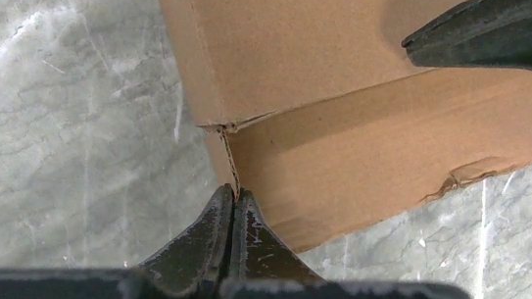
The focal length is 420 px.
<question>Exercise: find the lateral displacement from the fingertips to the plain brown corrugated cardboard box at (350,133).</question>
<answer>From here, 47 mm to the right.</answer>
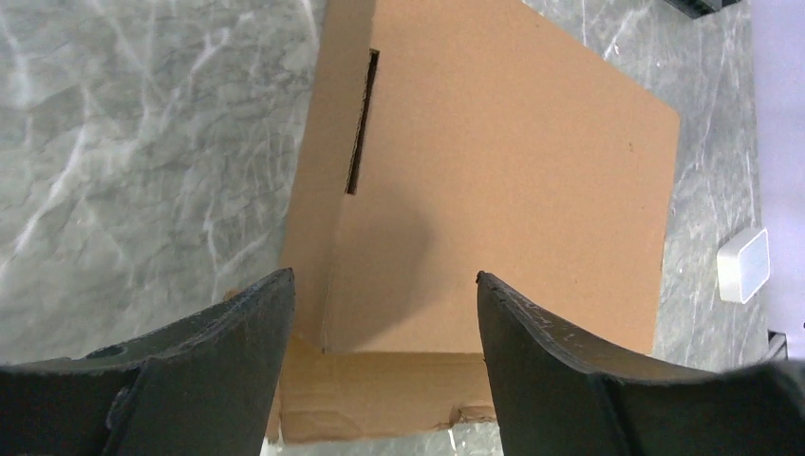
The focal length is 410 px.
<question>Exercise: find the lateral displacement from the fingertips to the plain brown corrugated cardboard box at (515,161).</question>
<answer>From here, 64 mm to the right.</answer>
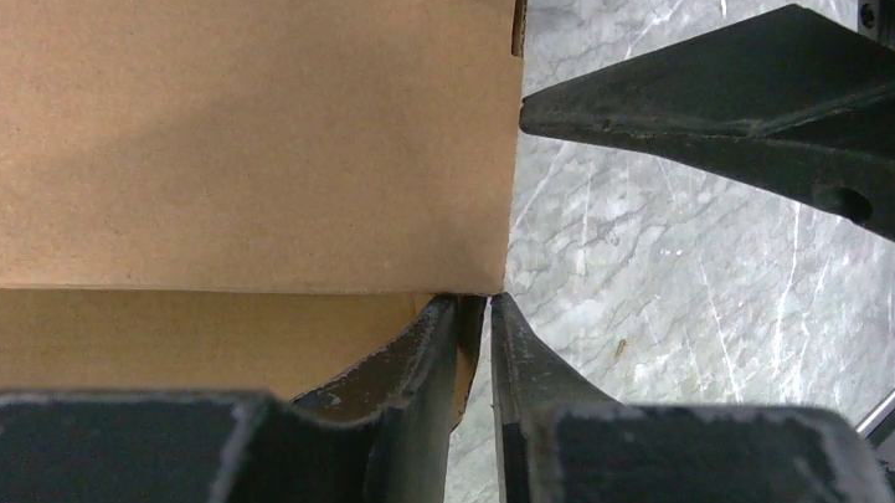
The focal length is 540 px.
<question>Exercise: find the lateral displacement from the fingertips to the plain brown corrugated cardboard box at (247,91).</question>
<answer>From here, 42 mm to the left.</answer>
